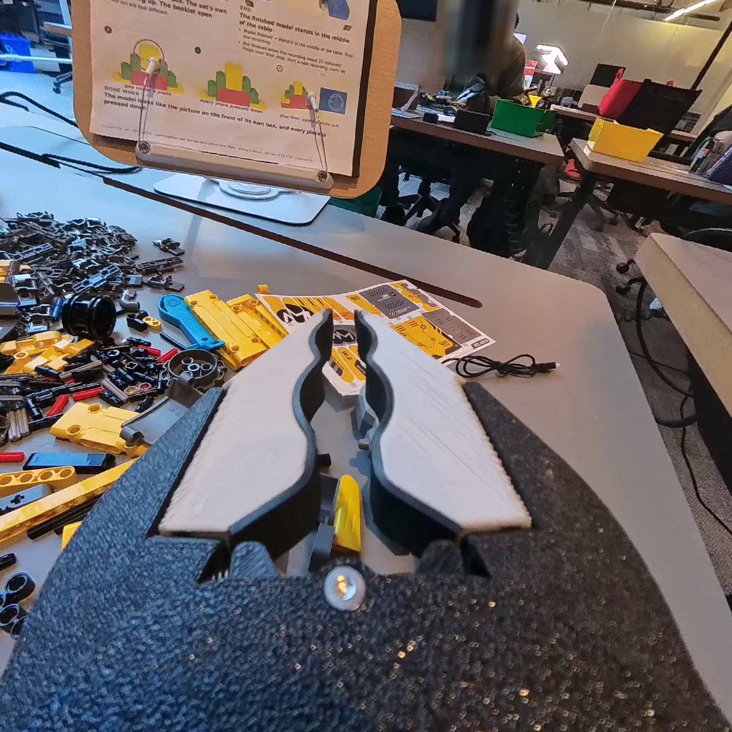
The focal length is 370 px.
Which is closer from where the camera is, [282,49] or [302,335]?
[302,335]

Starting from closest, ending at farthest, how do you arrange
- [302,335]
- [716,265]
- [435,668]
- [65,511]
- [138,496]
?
1. [435,668]
2. [138,496]
3. [302,335]
4. [65,511]
5. [716,265]

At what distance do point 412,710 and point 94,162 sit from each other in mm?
718

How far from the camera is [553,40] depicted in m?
4.739

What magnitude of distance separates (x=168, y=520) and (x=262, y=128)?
458mm

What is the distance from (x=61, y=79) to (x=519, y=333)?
18.569 feet

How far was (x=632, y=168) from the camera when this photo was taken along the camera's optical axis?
130.0 centimetres

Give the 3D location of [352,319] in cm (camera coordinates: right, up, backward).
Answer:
(-1.4, 4.4, -33.7)

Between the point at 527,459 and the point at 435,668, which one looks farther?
the point at 527,459

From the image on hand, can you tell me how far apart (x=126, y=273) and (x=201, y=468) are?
32.1cm

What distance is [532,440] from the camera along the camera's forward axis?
0.083 metres

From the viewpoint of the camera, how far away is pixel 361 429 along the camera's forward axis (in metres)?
0.231

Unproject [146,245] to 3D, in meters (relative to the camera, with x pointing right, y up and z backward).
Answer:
(-0.231, 0.127, -0.369)

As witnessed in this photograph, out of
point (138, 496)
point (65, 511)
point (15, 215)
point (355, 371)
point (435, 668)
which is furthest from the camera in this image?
point (15, 215)

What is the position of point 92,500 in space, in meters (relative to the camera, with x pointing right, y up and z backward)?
(-0.133, -0.064, -0.174)

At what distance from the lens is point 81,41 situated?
1.145 ft

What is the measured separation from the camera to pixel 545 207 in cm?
329.0

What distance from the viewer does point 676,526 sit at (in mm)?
241

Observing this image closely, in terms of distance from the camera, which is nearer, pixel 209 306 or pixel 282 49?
pixel 209 306

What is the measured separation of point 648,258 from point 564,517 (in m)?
0.489

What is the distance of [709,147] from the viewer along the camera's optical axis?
58.83 inches

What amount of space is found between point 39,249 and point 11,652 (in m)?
0.316

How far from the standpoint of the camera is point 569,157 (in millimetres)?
3136
